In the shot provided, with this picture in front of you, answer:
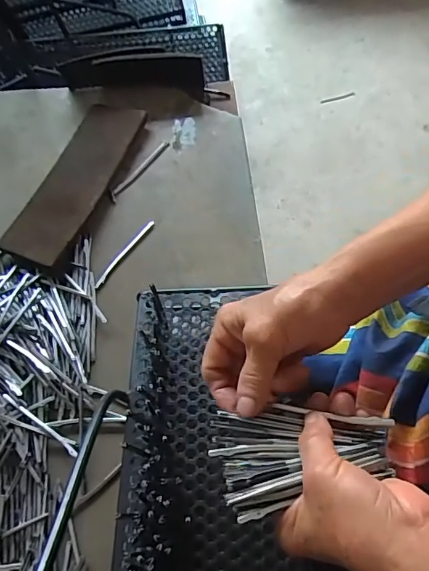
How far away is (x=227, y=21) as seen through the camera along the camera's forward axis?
1.608m

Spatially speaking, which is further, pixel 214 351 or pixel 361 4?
pixel 361 4

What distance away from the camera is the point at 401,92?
1.389m

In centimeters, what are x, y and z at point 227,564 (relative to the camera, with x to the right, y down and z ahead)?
(1.0, 20.7, 33.7)

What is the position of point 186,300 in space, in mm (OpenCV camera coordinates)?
(-26, 15, 443)

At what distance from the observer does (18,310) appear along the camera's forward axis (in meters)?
0.526

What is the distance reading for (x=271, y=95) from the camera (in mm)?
1412

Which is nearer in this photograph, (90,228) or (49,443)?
(49,443)

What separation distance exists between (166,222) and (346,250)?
0.976ft

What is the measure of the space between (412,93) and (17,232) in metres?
1.256

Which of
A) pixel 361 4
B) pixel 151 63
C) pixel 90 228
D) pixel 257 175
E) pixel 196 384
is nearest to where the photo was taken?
pixel 196 384

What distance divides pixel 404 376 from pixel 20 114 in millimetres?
602

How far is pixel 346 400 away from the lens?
0.319 meters

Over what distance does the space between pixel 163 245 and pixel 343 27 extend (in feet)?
4.324

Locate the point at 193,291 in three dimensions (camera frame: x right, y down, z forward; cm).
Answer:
(-1.9, 0.5, 44.4)

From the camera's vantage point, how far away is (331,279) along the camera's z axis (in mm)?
321

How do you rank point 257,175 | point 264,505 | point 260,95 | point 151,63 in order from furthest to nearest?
point 260,95 → point 257,175 → point 151,63 → point 264,505

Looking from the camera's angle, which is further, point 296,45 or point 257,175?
point 296,45

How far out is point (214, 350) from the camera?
35.4 cm

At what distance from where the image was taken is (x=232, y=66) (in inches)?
57.94

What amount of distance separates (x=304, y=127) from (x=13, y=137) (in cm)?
89.1

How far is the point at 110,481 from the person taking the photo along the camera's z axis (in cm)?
44.3

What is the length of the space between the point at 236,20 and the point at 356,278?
61.33 inches
